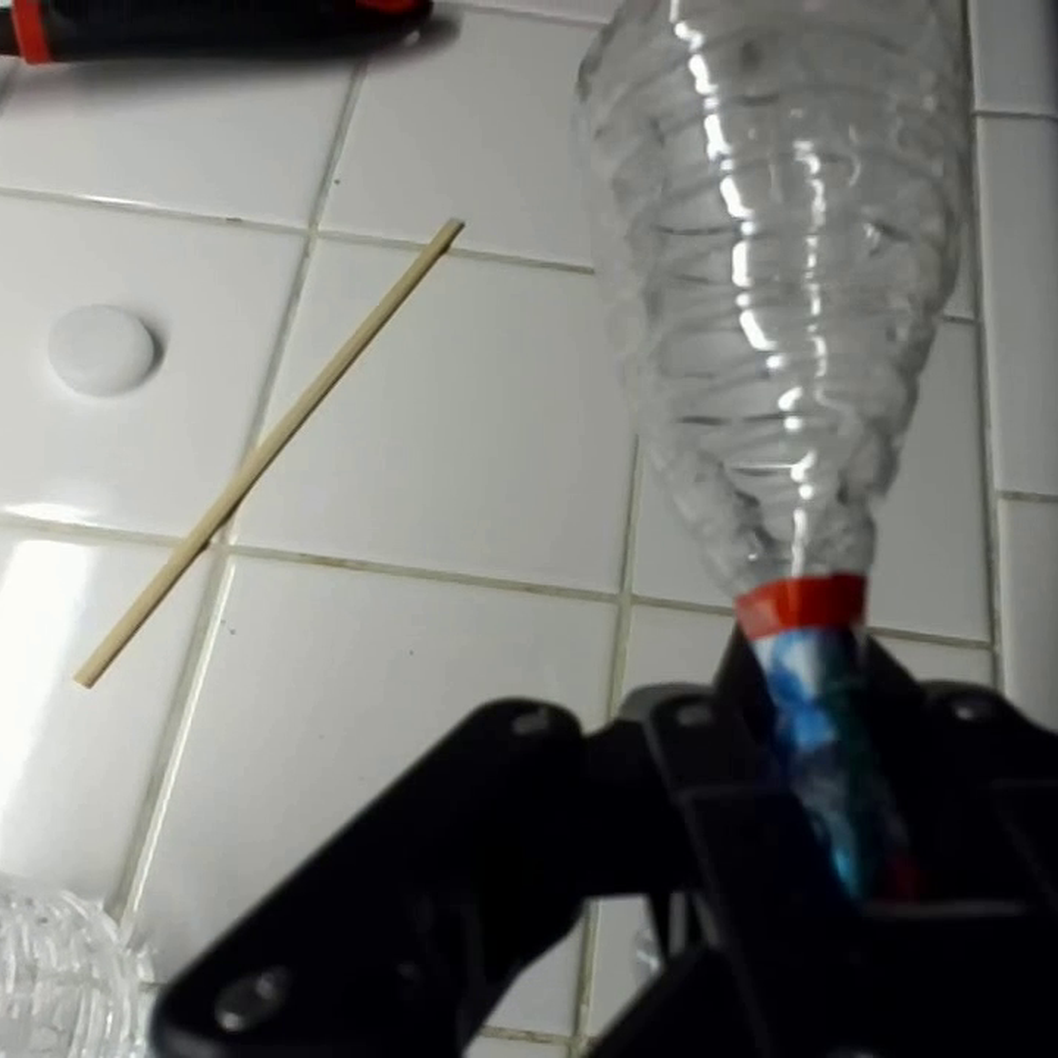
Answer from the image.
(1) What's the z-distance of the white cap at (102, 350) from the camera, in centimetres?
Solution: 33.1cm
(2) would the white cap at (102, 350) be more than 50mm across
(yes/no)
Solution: no
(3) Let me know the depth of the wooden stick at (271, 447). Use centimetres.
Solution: 31.9cm
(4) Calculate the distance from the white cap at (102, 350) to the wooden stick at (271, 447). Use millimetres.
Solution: 65mm
